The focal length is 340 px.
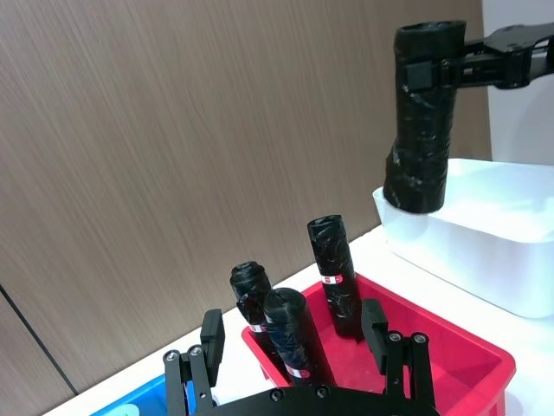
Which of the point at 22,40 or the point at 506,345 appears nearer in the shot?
the point at 506,345

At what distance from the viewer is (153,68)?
48.8cm

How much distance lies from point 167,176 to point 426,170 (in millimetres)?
373

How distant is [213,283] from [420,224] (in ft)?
1.15

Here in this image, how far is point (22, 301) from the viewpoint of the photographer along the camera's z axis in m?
0.47

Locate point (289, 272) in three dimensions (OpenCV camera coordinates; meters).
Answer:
(0.021, 0.132, 0.655)

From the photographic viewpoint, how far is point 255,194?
0.59 metres

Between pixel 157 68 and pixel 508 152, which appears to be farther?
pixel 508 152

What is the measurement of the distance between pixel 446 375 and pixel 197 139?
0.45m

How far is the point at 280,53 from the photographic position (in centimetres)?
56.4

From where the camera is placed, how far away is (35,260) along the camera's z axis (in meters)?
0.47

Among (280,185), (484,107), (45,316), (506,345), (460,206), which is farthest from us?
(484,107)

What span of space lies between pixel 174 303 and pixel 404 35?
19.75 inches

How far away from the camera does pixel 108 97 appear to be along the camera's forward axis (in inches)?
18.51

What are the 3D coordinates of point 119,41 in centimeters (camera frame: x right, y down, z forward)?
(-21.8, -22.2, 46.4)

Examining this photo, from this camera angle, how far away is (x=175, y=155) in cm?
52.2

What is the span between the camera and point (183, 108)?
516mm

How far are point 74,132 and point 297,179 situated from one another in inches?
14.02

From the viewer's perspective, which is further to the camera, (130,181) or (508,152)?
(508,152)

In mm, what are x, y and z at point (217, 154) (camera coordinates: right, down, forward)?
(-98, -78, 551)

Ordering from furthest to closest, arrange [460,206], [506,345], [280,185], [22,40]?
1. [460,206]
2. [280,185]
3. [22,40]
4. [506,345]

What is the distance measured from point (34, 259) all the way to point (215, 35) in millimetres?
411

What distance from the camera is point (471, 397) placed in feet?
0.90
